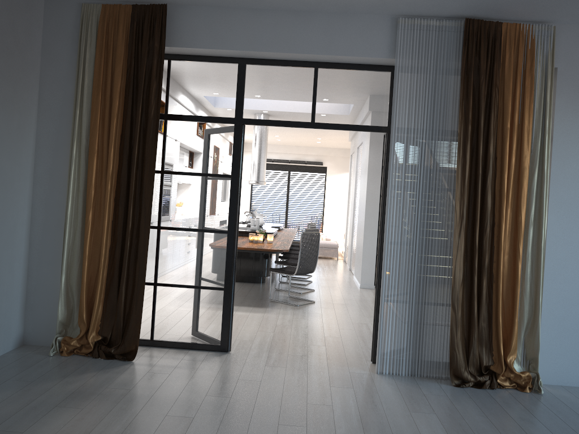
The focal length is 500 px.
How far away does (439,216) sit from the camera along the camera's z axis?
4.28 metres

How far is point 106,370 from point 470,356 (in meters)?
2.92

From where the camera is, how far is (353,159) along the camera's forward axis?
39.6 feet

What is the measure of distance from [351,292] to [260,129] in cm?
460

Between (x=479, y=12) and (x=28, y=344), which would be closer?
(x=479, y=12)

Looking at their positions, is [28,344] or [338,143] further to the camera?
[338,143]

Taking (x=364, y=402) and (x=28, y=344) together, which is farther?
(x=28, y=344)

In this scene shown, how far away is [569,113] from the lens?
14.0 feet

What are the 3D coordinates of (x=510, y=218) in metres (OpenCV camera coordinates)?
(1.85, 0.13, 4.20)

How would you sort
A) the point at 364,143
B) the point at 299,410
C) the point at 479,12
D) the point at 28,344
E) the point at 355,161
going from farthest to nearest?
the point at 355,161
the point at 364,143
the point at 28,344
the point at 479,12
the point at 299,410

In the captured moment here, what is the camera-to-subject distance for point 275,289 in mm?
8021

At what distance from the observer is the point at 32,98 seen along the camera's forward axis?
435cm

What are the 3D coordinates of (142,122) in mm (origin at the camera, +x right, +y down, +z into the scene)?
(-1267, -702, 4310)

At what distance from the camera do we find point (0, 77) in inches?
153

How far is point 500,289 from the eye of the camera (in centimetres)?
412

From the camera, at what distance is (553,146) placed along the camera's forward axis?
4268mm

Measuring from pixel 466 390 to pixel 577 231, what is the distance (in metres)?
1.64

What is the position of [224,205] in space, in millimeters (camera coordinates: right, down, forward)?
(-594, 14, 4599)

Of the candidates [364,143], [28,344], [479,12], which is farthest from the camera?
[364,143]

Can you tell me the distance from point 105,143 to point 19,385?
1998 mm

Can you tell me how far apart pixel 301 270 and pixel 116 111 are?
355 cm

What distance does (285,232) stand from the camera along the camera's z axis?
400 inches

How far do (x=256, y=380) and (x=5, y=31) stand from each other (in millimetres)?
3361
